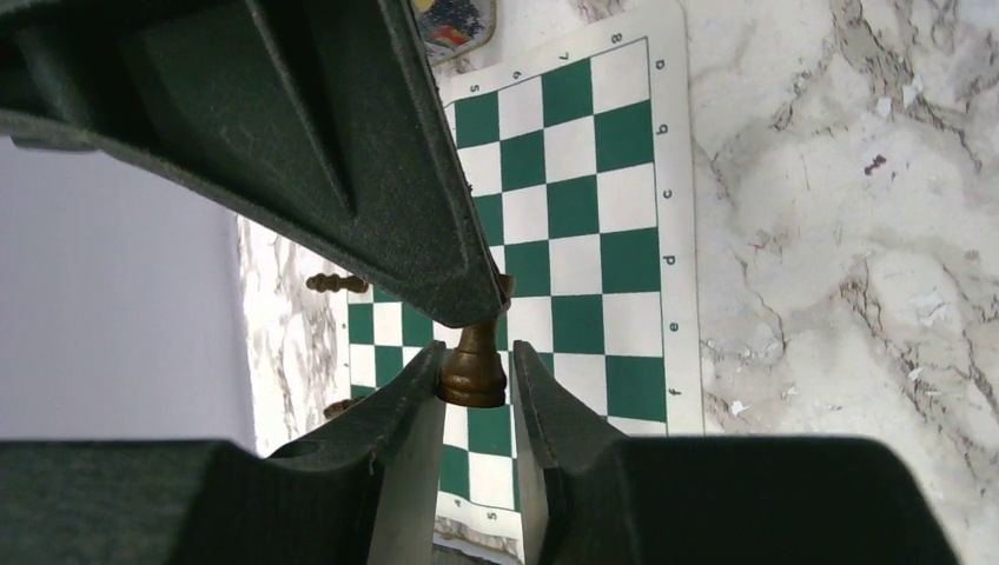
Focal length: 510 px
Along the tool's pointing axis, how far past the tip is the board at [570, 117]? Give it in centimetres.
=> The board at [570, 117] is 21.3cm ahead.
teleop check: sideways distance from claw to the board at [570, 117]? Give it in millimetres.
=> Roughly 51mm right for the board at [570, 117].
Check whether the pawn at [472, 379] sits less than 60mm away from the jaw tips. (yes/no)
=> yes
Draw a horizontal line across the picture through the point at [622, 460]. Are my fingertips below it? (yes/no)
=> No.
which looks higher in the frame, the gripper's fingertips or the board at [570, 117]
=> In the frame, the board at [570, 117] appears higher than the gripper's fingertips.
